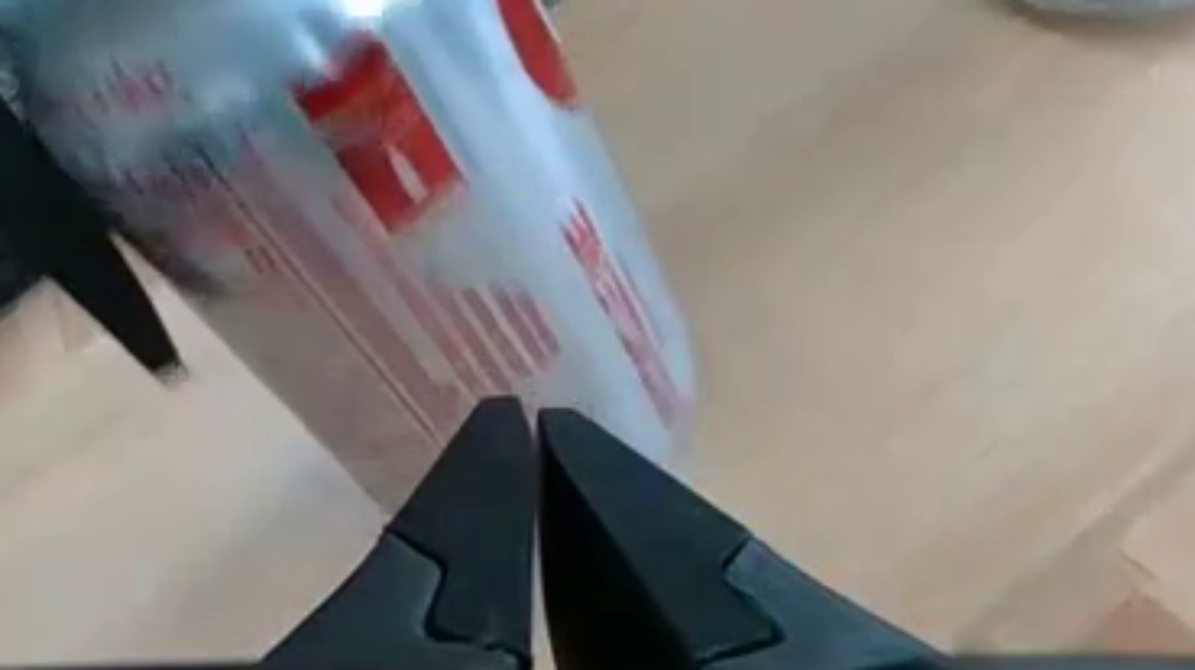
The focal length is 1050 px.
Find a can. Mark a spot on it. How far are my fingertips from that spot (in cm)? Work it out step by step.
Where the fingertips would meet: pixel (555, 440), depth ≈ 10.9 cm
Can: pixel (338, 166), depth ≈ 12.2 cm
Forward = object depth - fingertip depth = 12.2 - 10.9 = 1.3 cm
Right of the fingertips ≈ -2.4 cm
Down from the fingertips ≈ -3.0 cm
Straight-line distance = √(forward² + right² + down²) = √(1.3² + (-2.4)² + (-3.0)²) = 4.1 cm
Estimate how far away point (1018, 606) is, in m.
0.160
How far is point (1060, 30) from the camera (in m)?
0.223
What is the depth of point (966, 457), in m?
0.175
